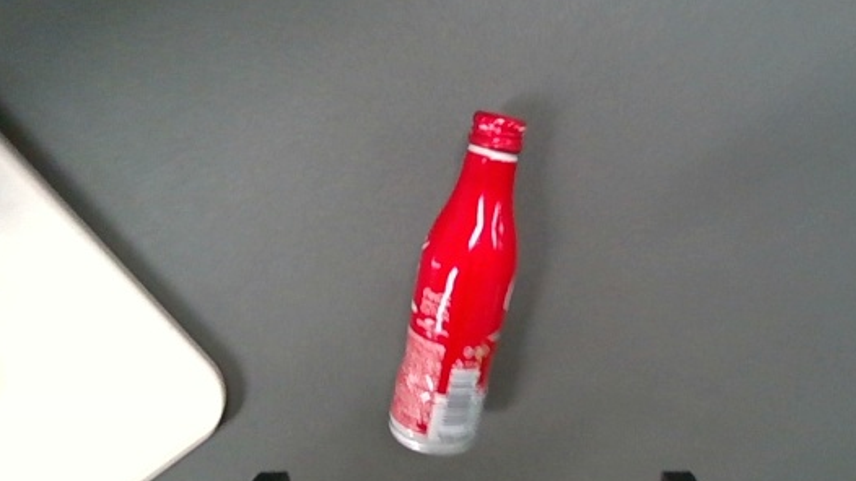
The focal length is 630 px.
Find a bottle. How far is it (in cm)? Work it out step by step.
Position in the image: (466, 268)
Opposite edges: (431, 452), (497, 114)
Apparent span = √((497 − 431)² + (452 − 114)²) = 344 px
True span ≈ 17.7 cm
Distance from the camera = focal length × true span ÷ apparent span = 630 × 17.7 ÷ 344 = 32.4 cm
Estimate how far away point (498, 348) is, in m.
0.37
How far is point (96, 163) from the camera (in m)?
0.35
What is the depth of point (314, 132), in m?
0.35
